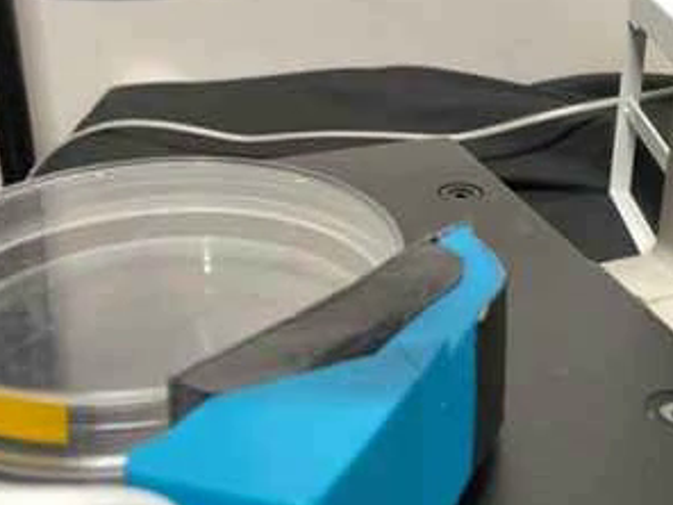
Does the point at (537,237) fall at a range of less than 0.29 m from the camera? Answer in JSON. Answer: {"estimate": true}
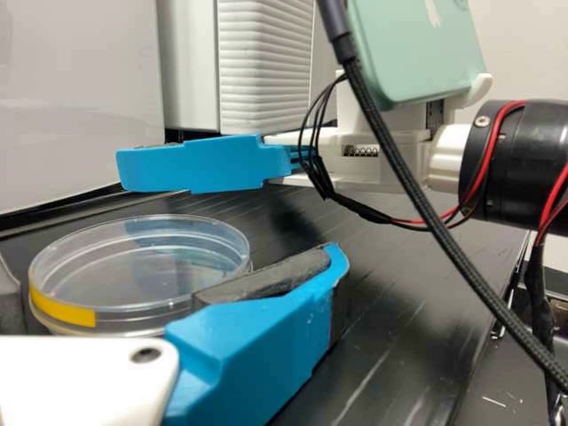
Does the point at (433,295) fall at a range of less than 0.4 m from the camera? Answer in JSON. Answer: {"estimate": true}
